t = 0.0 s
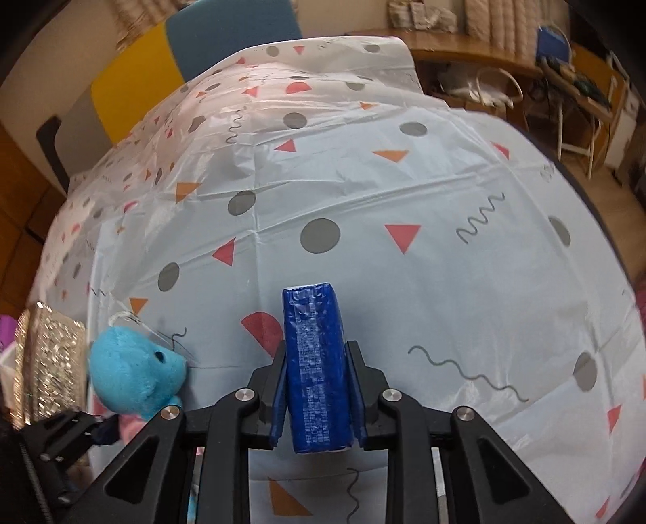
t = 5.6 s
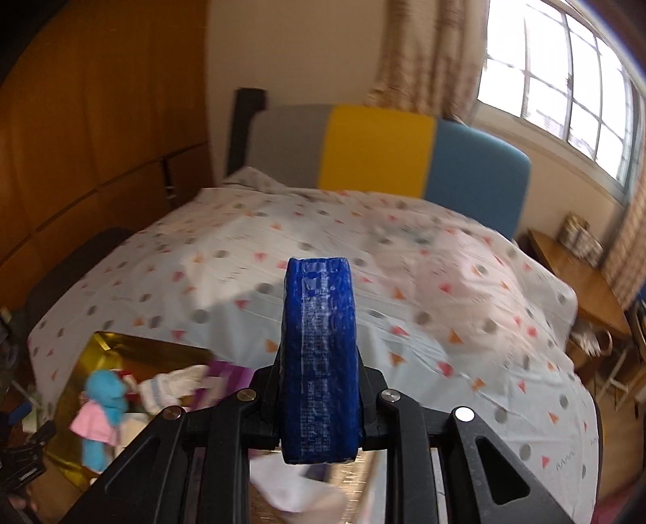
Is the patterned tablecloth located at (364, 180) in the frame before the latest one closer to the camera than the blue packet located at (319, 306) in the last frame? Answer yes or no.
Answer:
no
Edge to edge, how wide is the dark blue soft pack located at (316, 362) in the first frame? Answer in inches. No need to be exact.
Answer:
1
